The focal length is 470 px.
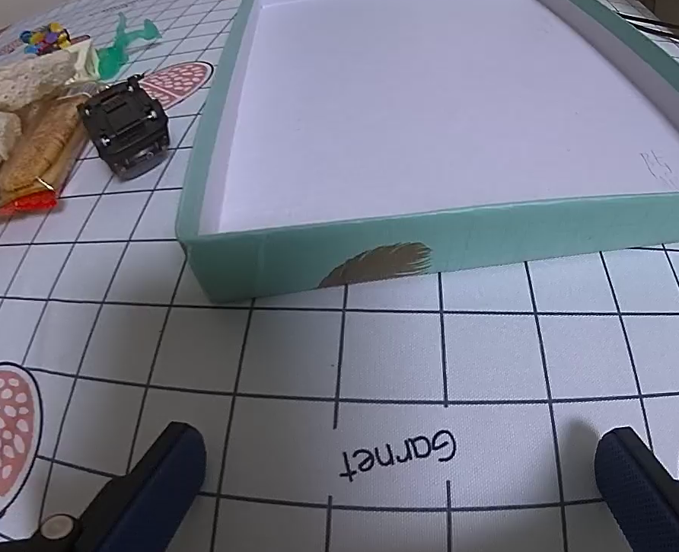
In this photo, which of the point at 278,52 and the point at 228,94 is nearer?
the point at 228,94

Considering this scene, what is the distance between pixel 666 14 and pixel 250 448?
62.4 cm

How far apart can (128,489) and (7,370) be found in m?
0.10

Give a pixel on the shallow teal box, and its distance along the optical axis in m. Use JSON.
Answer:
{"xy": [312, 263], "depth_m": 0.135}

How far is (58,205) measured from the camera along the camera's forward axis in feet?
0.64

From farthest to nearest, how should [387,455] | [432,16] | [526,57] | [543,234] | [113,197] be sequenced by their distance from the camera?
[432,16] → [526,57] → [113,197] → [543,234] → [387,455]

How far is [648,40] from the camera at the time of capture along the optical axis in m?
0.20

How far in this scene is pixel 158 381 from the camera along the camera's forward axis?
13.2cm

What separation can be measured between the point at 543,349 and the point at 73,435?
0.14m

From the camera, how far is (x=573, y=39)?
0.26 metres

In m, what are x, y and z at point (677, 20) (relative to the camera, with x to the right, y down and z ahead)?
(0.373, -0.302, 0.370)

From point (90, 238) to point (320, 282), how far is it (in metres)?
0.10

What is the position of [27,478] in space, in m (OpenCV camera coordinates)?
(-0.100, 0.061, 0.113)

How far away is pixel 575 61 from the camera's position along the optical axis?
237mm

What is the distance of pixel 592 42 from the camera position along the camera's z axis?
253 mm

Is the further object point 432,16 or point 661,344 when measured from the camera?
point 432,16

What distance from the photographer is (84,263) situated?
16.7 cm

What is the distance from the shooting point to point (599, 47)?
9.73 inches
